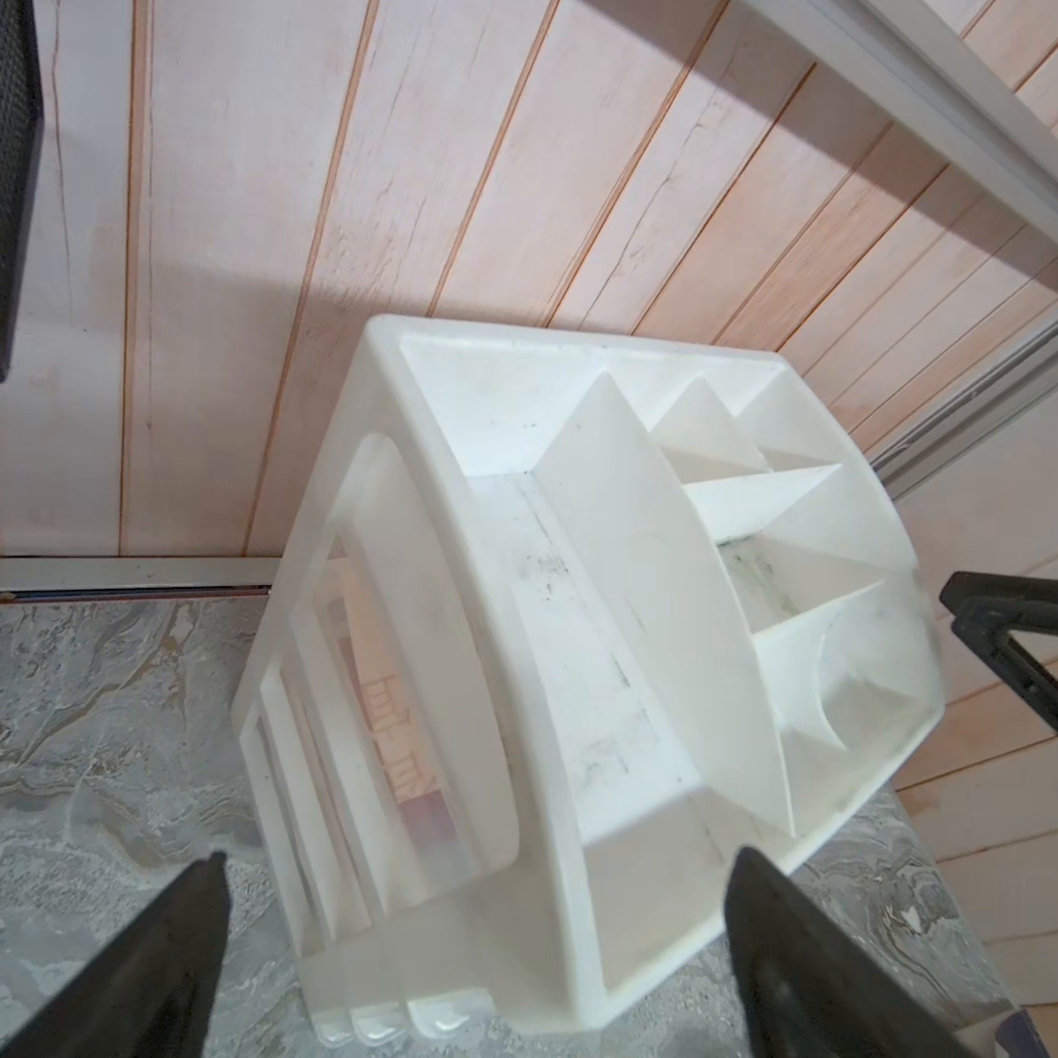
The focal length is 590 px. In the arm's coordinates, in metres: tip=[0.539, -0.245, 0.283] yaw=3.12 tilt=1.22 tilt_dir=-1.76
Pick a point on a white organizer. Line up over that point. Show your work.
White organizer: at (592, 670)
Where the gripper would land: (240, 1013)
Error right in the image ~ 0.088 m
Error up in the image ~ 0.095 m
Image right, in the arm's axes = (cos(yaw), sin(yaw)) = (cos(3.12), sin(3.12)) = (-1.000, 0.022)
Image up, in the arm's axes = (-sin(yaw), cos(yaw)) = (-0.022, -1.000)
Move = error right * image right + error up * image up = 0.088 * (-1.000, 0.022) + 0.095 * (-0.022, -1.000) = (-0.090, -0.093) m
Goal = tip + move = (0.539, -0.245) + (-0.090, -0.093) = (0.449, -0.338) m
Length of the move = sqrt((-0.090)**2 + (-0.093)**2) = 0.129 m
Lined up to begin with (within 0.02 m)? 0.129 >= 0.02, so no
